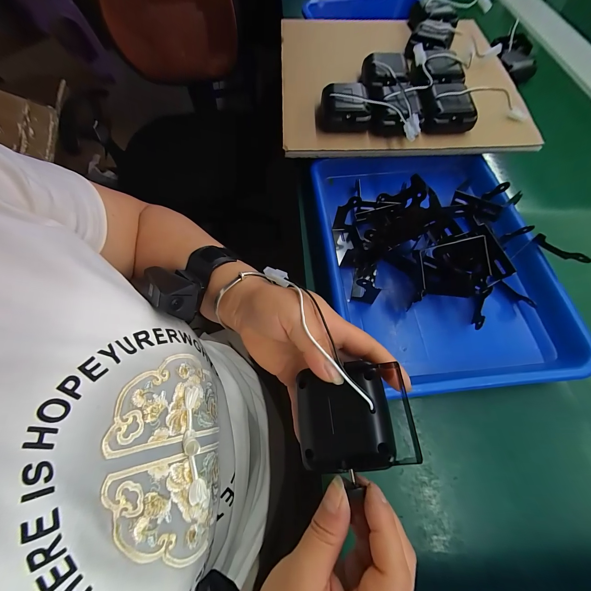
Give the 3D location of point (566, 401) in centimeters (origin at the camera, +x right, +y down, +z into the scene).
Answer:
(27.7, 10.8, 27.7)

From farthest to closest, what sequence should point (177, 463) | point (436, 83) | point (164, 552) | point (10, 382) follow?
point (436, 83)
point (177, 463)
point (164, 552)
point (10, 382)

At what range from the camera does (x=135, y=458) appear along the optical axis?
0.174 meters

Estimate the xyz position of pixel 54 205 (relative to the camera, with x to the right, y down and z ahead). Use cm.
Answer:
(-17.1, -6.4, 19.3)

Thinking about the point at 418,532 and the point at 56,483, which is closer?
the point at 56,483

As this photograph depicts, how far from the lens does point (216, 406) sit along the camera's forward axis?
251mm

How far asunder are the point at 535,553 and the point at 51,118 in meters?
1.293

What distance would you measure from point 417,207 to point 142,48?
1.391m

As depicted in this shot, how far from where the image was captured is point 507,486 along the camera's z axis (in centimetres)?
24.2

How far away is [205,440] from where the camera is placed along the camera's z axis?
21.9cm

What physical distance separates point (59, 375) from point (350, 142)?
0.388 meters

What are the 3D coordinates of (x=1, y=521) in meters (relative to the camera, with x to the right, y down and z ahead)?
(-0.128, 0.099, 0.119)

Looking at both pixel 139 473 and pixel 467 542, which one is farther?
pixel 467 542

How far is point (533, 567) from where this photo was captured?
0.216 meters

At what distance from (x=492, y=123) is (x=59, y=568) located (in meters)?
0.588

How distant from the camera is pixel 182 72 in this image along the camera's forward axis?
1084 mm

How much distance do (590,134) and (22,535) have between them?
0.948m

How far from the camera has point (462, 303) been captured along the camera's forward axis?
1.024 ft

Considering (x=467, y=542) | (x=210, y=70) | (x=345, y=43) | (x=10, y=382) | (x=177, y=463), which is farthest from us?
(x=210, y=70)

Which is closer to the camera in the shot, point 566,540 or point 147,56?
point 566,540

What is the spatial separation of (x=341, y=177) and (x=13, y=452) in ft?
1.393

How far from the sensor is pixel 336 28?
51.6cm

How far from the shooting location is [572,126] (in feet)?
1.824
